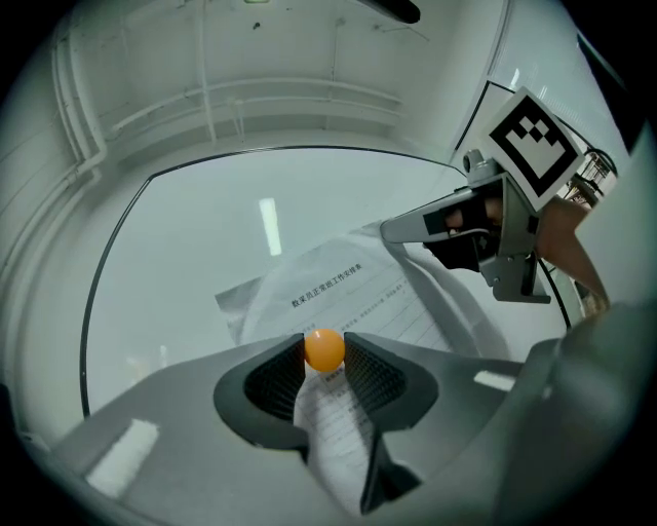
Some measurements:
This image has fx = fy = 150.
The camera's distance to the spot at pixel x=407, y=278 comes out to 7 inches.
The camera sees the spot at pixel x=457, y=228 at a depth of 4 inches.
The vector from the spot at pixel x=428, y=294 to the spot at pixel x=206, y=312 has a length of 10 inches.
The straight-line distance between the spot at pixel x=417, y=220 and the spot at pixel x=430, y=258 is 4 inches.
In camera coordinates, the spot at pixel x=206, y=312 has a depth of 5 inches.
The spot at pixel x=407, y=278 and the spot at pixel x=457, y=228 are 3 inches apart.
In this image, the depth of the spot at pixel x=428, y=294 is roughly 7 inches.
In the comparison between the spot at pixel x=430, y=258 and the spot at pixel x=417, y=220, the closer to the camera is the spot at pixel x=417, y=220.
